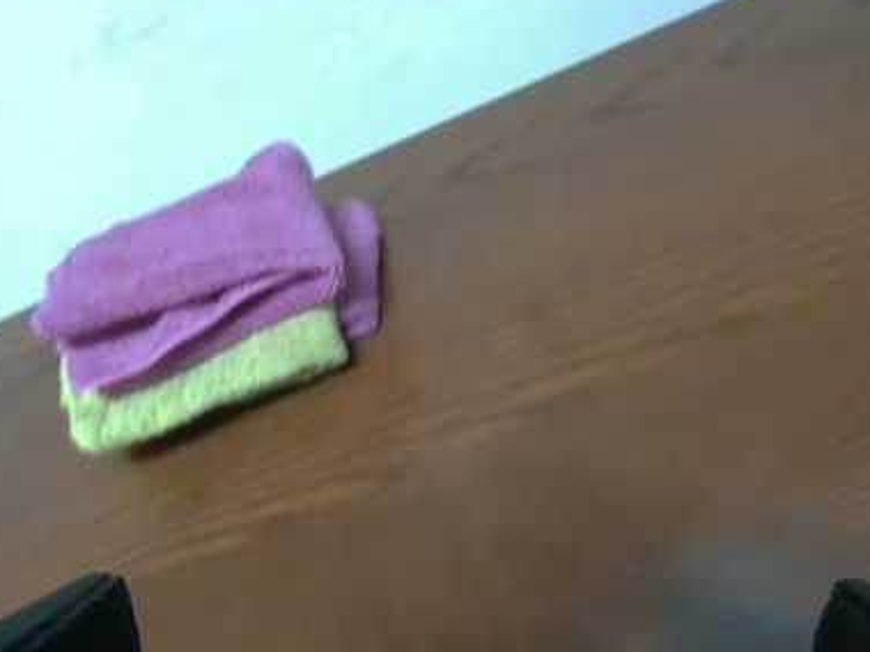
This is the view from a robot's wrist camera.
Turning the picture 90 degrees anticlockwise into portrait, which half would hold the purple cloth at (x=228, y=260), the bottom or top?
Bottom
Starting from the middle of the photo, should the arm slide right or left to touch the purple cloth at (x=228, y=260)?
Left
